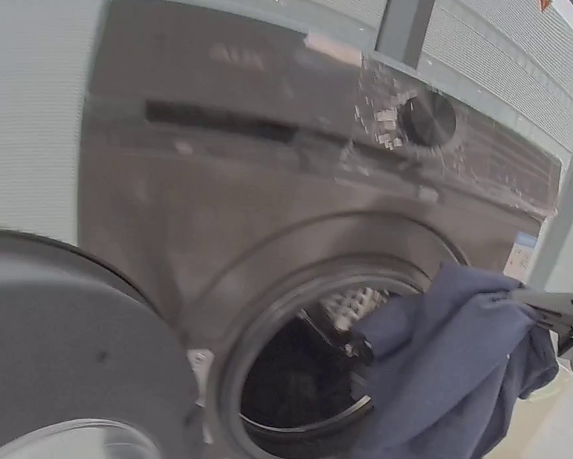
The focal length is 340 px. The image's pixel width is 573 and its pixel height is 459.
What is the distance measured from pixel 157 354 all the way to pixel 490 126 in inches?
15.94

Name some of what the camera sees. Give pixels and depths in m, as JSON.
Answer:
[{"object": "garment", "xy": [448, 392], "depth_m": 0.254}]

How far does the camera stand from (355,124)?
29.8cm

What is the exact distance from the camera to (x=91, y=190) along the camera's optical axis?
0.833 ft

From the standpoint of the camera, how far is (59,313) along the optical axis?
0.128 meters

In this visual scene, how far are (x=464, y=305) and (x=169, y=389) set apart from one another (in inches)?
10.18

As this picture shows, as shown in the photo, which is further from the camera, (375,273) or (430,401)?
(375,273)

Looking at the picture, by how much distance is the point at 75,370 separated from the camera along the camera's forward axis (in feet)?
0.450

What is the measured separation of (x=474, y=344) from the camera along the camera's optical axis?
254 mm

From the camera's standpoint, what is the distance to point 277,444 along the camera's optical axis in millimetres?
439

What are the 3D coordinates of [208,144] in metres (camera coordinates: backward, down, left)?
(-0.274, -0.066, 0.060)

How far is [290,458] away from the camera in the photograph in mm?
407

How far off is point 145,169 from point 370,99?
7.64 inches

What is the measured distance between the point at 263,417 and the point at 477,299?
39.3 cm

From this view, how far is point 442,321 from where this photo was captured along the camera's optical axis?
290 mm

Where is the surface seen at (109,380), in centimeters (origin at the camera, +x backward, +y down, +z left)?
(-16.1, 7.3, 9.6)

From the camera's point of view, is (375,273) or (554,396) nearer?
(375,273)

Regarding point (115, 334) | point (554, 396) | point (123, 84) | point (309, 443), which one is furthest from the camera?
point (554, 396)
